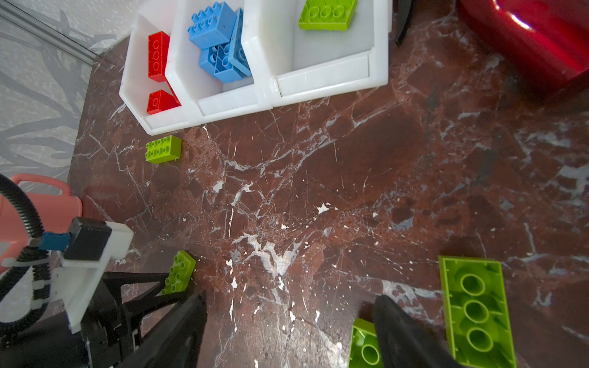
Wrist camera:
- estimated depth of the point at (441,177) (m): 0.179
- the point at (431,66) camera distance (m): 0.197
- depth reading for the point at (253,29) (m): 0.198
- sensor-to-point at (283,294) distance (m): 0.226
